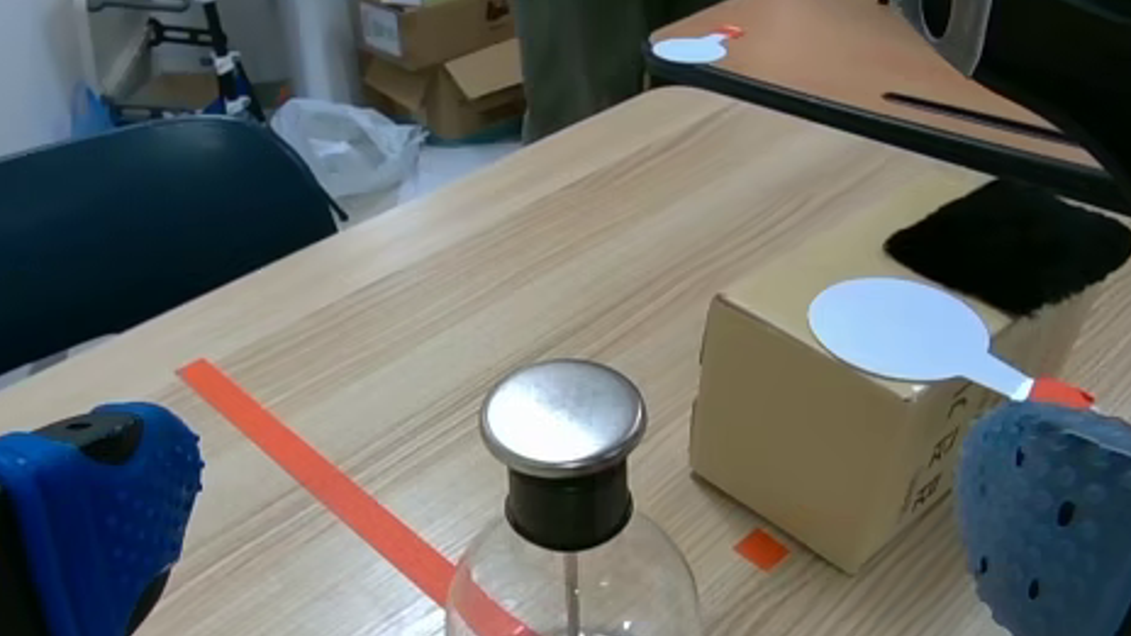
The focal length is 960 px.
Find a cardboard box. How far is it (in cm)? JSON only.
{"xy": [464, 96], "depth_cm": 219.3}
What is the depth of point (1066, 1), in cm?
21.8
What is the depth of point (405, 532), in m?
0.455
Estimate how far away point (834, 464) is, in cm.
40.2
